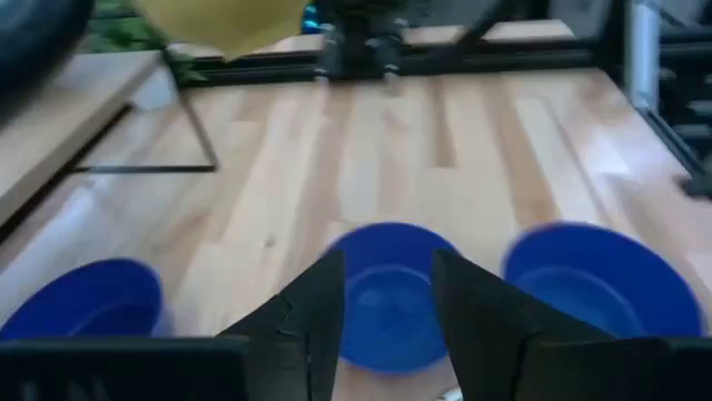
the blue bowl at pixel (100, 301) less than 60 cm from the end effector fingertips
yes
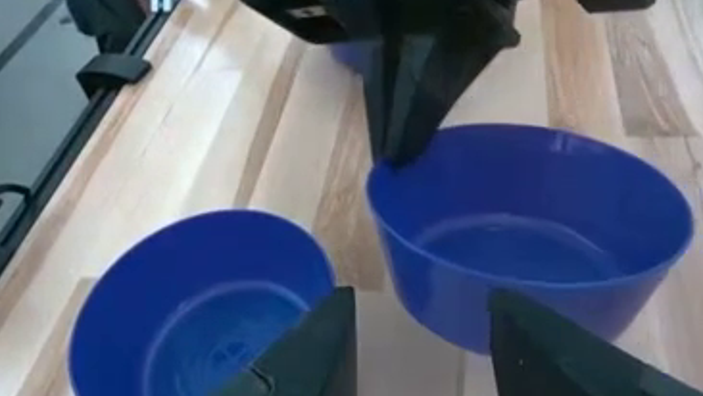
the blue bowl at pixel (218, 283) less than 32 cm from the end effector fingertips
yes
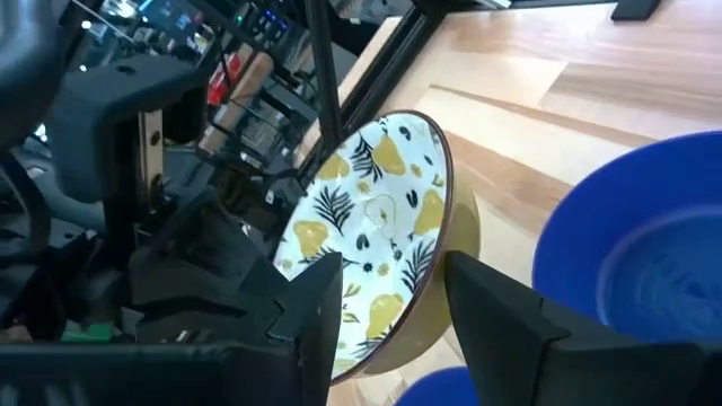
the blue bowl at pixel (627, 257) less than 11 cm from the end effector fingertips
no
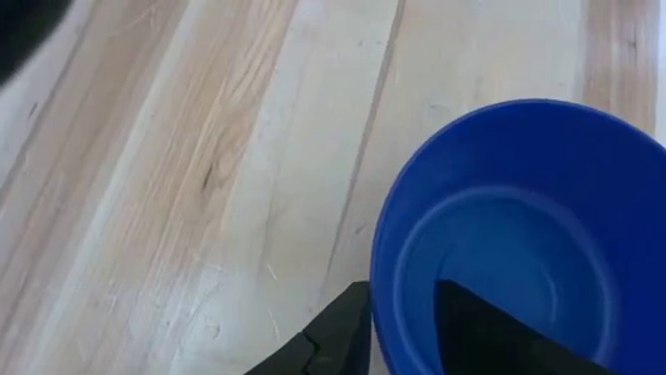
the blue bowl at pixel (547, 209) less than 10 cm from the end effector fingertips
yes
